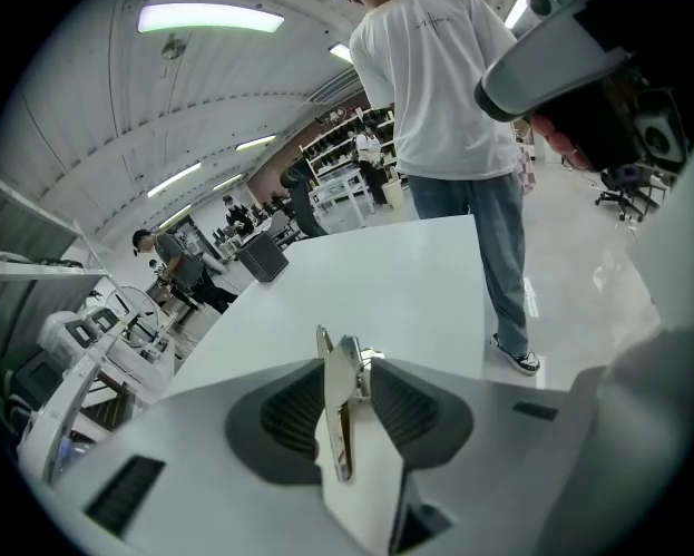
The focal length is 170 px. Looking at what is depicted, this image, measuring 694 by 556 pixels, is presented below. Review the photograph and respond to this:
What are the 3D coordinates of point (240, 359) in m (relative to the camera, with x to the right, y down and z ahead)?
(-0.204, 0.154, 0.270)

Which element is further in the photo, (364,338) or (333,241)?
(333,241)

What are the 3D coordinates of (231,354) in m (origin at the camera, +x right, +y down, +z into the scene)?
(-0.239, 0.158, 0.289)

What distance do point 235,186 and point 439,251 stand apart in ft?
21.975

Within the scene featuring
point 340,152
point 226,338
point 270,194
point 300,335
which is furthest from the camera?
point 270,194

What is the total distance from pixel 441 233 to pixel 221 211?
6.421 metres

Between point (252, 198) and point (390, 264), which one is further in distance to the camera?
point (252, 198)

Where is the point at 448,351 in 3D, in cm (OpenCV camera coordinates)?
(10.3, 7.5, 14.8)

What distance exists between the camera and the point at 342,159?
3794 millimetres

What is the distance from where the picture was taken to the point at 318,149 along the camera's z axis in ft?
12.537

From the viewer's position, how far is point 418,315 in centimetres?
19.5

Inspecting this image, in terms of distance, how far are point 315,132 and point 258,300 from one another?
16.545 ft

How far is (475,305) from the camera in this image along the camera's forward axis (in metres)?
0.166

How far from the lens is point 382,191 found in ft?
8.808

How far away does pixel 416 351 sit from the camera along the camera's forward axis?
0.539 feet

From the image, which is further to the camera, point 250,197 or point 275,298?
point 250,197

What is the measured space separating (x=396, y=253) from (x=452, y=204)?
0.381 meters

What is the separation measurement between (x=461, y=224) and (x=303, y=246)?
45.6cm

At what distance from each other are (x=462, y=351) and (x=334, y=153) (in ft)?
16.053

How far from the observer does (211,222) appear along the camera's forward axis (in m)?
4.394

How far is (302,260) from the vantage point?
0.474 m

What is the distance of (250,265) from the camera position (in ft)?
1.465

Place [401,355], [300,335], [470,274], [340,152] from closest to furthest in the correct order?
[401,355]
[470,274]
[300,335]
[340,152]
